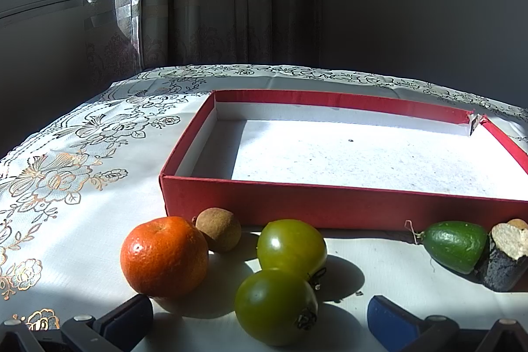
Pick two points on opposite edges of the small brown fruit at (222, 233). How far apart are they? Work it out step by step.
Actual size ≈ 2.6 cm
Edges: (207, 209), (232, 249)
Apparent size = √((232 - 207)² + (249 - 209)²) = 47 px
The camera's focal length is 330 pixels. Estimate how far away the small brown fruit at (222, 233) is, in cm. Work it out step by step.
Depth = focal length × actual size / apparent size = 330 × 2.6 / 47 = 18.3 cm
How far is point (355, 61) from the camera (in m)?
1.16
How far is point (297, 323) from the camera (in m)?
0.12
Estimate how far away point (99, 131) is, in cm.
33.2
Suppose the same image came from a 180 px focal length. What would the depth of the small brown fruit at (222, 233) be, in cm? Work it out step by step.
Depth = focal length × actual size / apparent size = 180 × 2.6 / 47 = 10.0 cm
